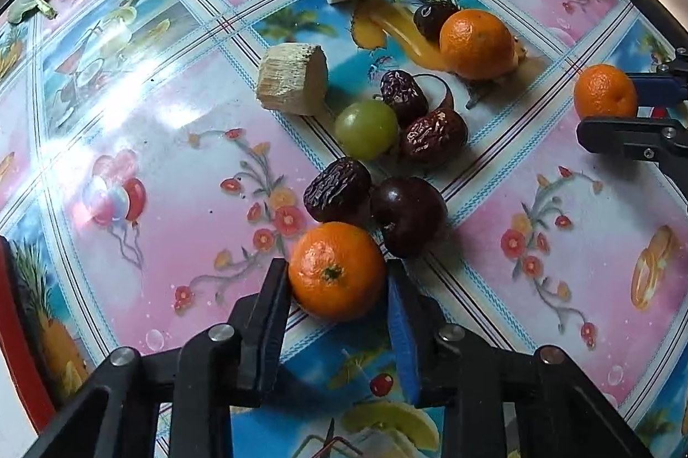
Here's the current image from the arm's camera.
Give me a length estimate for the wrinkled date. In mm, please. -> 28
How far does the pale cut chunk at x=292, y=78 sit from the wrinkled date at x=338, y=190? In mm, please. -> 48
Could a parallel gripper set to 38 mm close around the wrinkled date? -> Yes
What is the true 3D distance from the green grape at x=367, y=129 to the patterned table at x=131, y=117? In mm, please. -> 129
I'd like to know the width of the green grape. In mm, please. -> 26
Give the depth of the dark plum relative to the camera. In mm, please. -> 117
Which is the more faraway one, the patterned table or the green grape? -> patterned table
